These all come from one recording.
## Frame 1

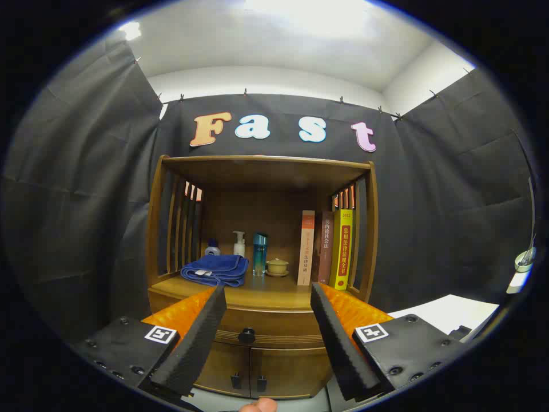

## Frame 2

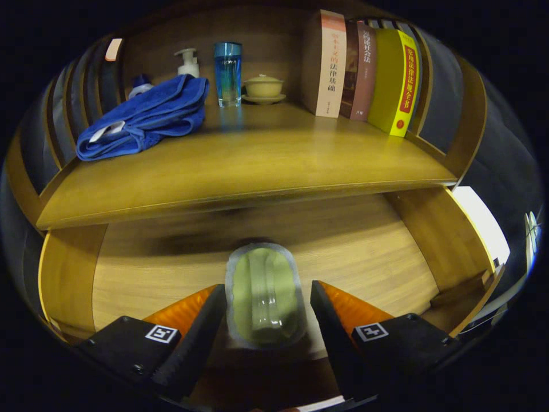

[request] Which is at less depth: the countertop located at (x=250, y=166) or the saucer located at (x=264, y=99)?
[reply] countertop
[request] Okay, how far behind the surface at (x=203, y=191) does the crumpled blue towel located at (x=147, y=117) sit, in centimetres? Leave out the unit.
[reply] 3.9
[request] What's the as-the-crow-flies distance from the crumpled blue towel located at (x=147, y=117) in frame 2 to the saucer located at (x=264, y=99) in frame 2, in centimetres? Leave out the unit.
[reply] 25.5
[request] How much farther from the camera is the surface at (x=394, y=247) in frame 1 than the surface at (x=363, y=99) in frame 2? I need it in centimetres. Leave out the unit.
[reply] 86.0
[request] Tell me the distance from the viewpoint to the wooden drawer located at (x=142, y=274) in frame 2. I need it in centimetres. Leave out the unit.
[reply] 18.2
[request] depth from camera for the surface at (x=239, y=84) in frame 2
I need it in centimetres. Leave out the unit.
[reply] 32.0
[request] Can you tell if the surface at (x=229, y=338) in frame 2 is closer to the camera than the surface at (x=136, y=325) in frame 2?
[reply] Nope.
